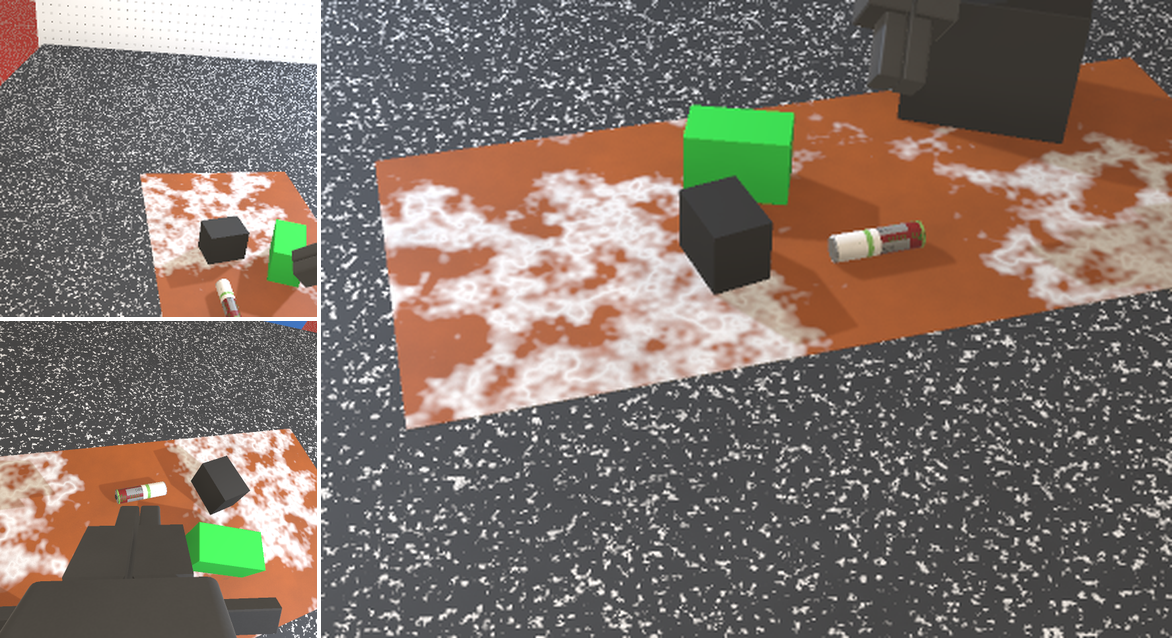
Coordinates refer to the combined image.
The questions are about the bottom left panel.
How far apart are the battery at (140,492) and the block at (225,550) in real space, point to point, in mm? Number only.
94
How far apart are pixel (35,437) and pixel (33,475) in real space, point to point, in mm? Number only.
46
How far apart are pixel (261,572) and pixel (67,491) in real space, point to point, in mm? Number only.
205
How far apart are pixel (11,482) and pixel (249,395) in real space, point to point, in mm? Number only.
342
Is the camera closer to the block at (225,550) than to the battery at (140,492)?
Yes.
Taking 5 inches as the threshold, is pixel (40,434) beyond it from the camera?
Yes.
